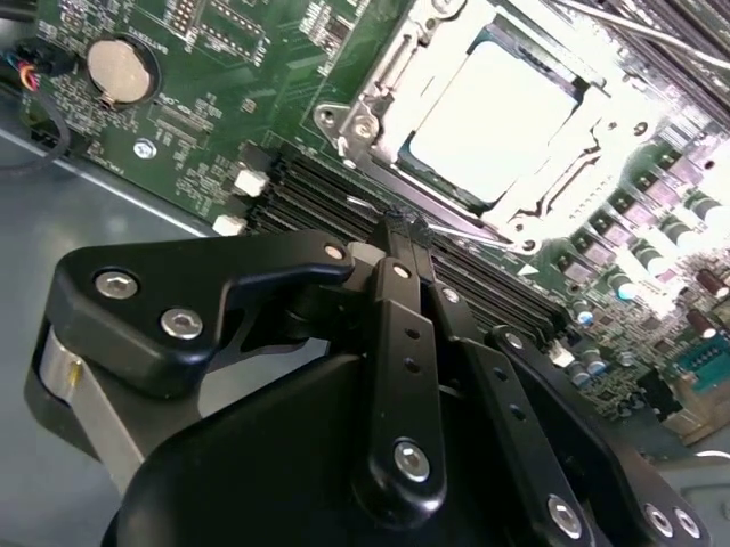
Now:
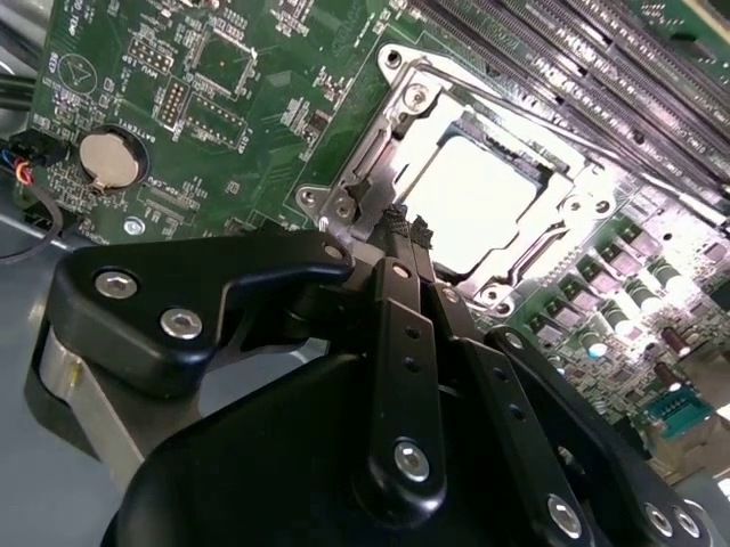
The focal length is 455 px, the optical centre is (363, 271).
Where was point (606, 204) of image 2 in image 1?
[644, 126]
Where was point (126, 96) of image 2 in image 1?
[136, 2]
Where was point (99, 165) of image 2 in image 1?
[108, 77]
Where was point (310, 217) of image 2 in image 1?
[329, 139]
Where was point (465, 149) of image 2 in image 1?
[497, 56]
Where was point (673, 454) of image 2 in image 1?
[703, 406]
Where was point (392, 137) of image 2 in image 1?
[419, 44]
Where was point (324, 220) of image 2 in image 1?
[343, 142]
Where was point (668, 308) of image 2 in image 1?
[706, 248]
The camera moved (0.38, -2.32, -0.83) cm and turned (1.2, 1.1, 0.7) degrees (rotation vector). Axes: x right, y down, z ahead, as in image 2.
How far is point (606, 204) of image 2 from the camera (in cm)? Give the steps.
Match in image 1: (644, 126)
Lens distortion: small
Without the rotation = (644, 126) rotated by (-1.2, -1.1, -0.7) degrees = (629, 135)
Disparity in y = 135 − 204 = -69 px
Pixels from centre = 135 − 271 = -136 px
Depth = (focal length × move down − pixels from centre × move ahead) ÷ disparity = (455 × (-2.32) − (-136) × (-0.83)) ÷ (-69) = (-1055.6 − 112.88) ÷ (-69) = -1168.48 ÷ (-69) = 16.9 cm
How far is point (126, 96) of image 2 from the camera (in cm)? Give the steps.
Match in image 1: (136, 2)
Lens distortion: small
Without the rotation = (136, 2) rotated by (-1.2, -1.1, -0.7) degrees = (125, 15)
Disparity in y = 15 − 96 = -81 px
Pixels from centre = 15 − 271 = -256 px
Depth = (focal length × move down − pixels from centre × move ahead) ÷ disparity = (455 × (-2.32) − (-256) × (-0.83)) ÷ (-81) = (-1055.6 − 212.48) ÷ (-81) = -1268.08 ÷ (-81) = 15.7 cm
